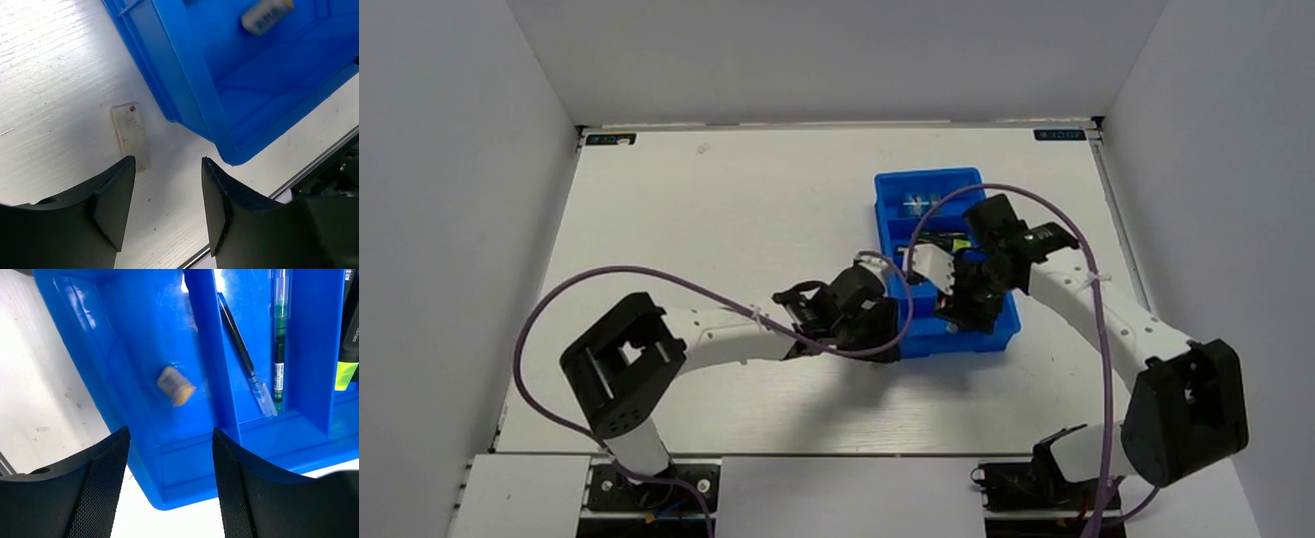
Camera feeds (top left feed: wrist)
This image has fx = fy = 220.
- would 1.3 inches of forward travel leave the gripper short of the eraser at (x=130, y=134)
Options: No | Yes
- No
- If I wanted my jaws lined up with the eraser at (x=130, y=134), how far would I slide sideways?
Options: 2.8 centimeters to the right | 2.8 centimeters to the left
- 2.8 centimeters to the left
